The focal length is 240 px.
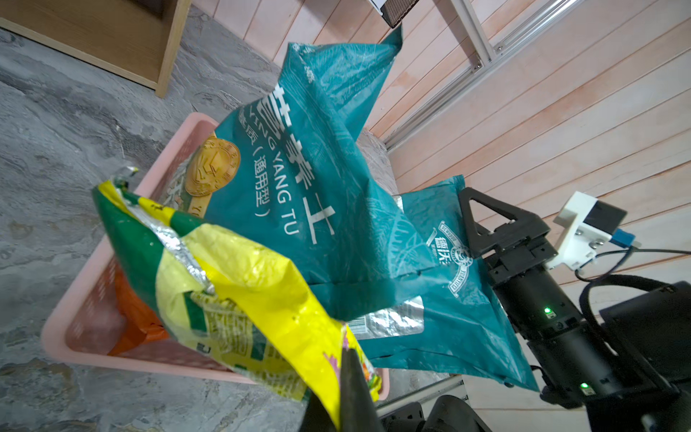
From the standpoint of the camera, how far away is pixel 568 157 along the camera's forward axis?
55.2 centimetres

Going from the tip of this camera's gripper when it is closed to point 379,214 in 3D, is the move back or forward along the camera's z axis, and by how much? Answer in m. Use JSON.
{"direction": "forward", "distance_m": 0.024}

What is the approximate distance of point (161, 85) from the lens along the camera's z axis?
1.103ft

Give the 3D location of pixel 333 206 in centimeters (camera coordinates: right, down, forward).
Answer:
(-0.3, -0.8, 13.7)

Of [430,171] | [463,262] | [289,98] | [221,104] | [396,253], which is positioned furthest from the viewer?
[430,171]

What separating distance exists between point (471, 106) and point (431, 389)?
71.9 centimetres

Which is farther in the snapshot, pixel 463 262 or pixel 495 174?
pixel 495 174

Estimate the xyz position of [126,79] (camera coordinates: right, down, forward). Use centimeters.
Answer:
(-28.9, -18.1, 32.9)

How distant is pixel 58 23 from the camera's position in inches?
11.13

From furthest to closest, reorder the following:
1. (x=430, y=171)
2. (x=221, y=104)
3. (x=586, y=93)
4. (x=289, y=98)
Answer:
(x=430, y=171), (x=586, y=93), (x=221, y=104), (x=289, y=98)

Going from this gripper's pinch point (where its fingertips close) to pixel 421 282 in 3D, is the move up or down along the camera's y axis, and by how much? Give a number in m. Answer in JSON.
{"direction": "up", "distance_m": 0.023}

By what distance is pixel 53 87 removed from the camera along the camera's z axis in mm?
270

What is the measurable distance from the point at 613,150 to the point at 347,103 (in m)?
0.656

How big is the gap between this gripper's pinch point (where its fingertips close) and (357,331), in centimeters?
15.1

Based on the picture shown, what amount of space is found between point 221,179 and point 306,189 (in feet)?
0.253

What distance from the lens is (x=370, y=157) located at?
0.750 m

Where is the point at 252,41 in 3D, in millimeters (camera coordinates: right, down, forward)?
(-203, -396, 568)

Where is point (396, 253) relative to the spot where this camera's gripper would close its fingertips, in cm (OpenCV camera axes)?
(2.7, -3.6, 2.1)

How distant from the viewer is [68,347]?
0.157m

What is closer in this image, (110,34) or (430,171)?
(110,34)

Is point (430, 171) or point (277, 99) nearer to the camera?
point (277, 99)

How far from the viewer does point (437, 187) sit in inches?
12.78

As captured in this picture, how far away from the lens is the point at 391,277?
0.113 metres

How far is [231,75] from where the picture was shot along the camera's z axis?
46.8 centimetres

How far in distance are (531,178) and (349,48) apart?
633 millimetres

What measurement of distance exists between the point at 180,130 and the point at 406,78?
0.670 m

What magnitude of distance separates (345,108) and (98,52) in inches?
13.78
